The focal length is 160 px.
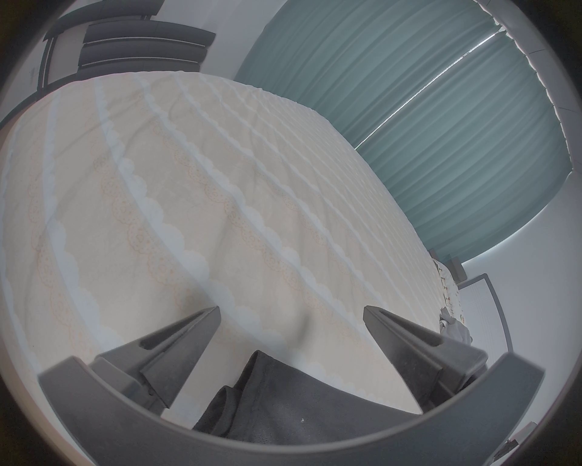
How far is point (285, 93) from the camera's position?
1.277 meters

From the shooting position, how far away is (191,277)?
0.100 metres

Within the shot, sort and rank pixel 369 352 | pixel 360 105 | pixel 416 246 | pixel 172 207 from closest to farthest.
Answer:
1. pixel 172 207
2. pixel 369 352
3. pixel 416 246
4. pixel 360 105

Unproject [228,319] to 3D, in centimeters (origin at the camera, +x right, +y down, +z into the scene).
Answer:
(-4.5, 6.3, 10.2)

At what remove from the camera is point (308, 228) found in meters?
0.210

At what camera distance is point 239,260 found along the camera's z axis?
0.427ft

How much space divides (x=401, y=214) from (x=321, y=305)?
41.10 inches

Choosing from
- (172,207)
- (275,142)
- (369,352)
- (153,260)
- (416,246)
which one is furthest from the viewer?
(416,246)

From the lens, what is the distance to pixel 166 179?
0.118m

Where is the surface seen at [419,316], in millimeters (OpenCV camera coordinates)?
(372, 240, 340)

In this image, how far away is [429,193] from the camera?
1.117 m

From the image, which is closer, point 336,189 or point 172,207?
point 172,207

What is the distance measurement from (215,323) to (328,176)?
14.36 inches

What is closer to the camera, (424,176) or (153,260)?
(153,260)

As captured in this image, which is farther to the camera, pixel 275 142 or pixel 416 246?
pixel 416 246

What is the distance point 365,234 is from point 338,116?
1391mm

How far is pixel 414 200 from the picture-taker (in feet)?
3.996

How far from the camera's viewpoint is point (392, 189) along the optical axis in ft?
4.186

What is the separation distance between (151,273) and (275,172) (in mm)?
201

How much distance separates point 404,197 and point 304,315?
1588 mm

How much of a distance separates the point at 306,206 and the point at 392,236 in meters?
0.410

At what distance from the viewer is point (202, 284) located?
10.2cm

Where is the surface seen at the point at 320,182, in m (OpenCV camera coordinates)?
(0.063, -0.103, 0.309)
